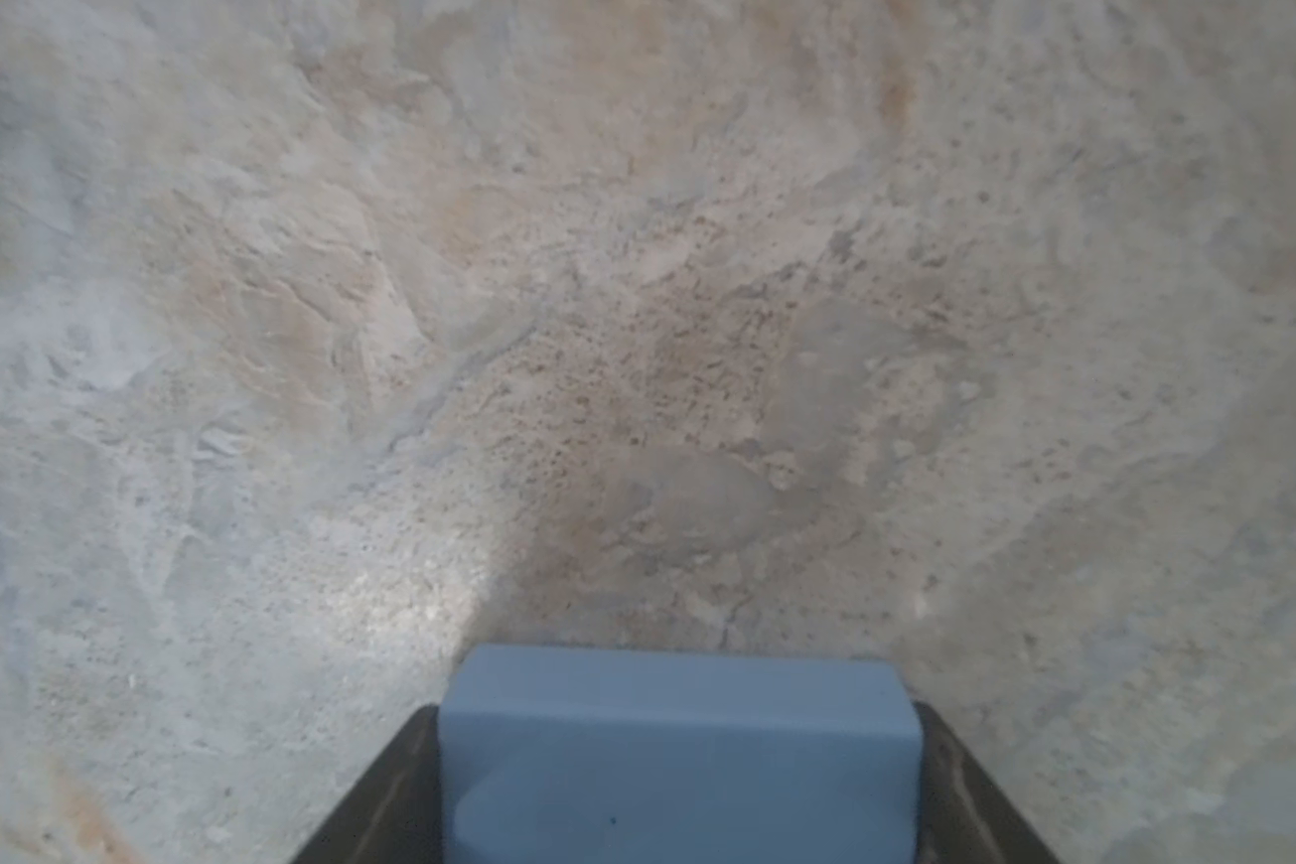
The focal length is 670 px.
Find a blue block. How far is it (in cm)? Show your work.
Location: (651, 781)
Edges: (442, 779), (918, 779)
Size in pixels = 918 - 442 = 476 px
Real size: about 5.8 cm
Distance from the camera = focal length * real size / size in pixels = 670 * 5.8 / 476 = 8.2 cm
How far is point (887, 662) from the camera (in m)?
0.10
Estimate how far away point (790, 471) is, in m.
0.09
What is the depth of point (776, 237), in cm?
8.9
